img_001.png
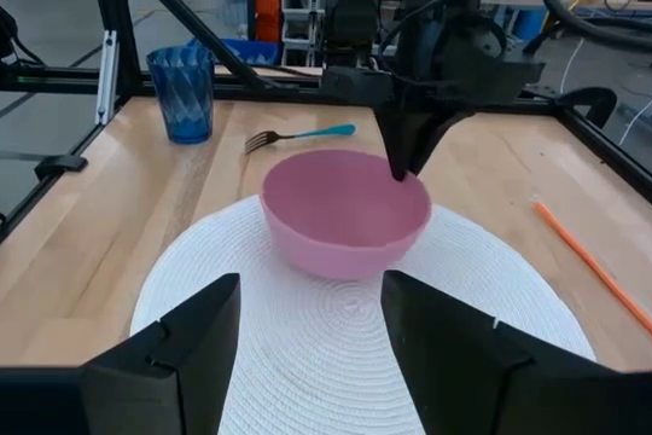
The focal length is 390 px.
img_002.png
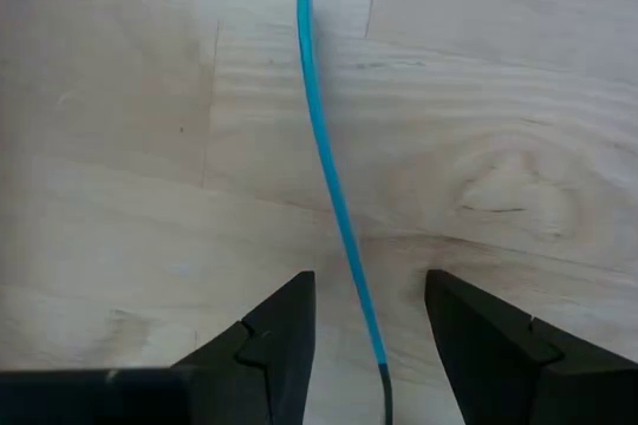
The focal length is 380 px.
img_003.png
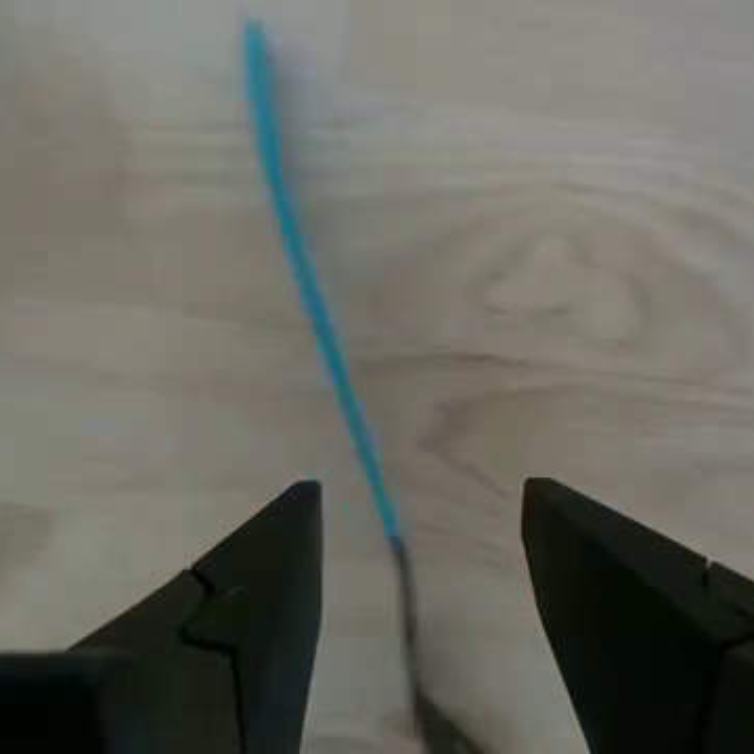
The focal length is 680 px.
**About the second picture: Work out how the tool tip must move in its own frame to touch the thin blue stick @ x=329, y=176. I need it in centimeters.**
1.1 left, 3.1 up and 0.1 forward

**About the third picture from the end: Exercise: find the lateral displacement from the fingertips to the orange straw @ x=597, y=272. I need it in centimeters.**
30.2 right

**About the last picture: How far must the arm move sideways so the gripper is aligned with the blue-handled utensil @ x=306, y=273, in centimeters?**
2.0 left

